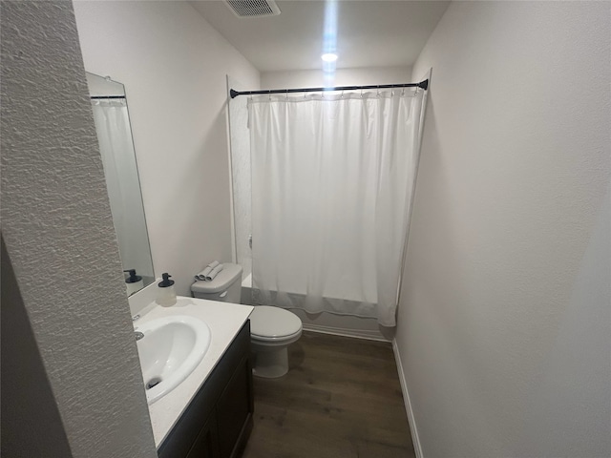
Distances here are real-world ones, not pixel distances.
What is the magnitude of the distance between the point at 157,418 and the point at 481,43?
1698 millimetres

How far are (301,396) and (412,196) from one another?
5.32 ft

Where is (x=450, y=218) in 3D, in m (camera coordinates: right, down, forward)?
(0.67, -0.05, 1.13)

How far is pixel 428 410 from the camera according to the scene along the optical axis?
125cm

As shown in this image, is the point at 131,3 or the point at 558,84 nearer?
the point at 558,84

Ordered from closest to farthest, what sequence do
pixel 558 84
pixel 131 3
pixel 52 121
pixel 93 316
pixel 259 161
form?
pixel 52 121 < pixel 93 316 < pixel 558 84 < pixel 131 3 < pixel 259 161

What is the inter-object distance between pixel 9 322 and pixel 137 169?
1.04 m

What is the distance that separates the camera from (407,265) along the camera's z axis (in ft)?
6.10

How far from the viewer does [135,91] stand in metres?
1.12

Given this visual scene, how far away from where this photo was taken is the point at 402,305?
194 cm

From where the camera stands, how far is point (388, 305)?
204 cm

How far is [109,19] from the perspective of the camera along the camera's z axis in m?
0.97

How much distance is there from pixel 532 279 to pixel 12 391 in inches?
39.1

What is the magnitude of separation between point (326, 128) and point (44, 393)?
6.17ft

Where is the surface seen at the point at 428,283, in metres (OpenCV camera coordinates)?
(0.68, 0.30, 1.35)

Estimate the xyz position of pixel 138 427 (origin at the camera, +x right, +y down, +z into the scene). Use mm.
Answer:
(-323, 386, 474)

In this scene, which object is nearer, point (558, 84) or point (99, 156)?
point (99, 156)

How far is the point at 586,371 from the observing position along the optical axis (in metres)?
0.46

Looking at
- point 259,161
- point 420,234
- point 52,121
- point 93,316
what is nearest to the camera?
point 52,121

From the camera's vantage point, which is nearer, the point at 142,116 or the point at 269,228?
the point at 142,116

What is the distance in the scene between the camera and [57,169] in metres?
0.32

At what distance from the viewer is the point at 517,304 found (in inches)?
25.7

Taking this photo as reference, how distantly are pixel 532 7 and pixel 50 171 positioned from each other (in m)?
1.14
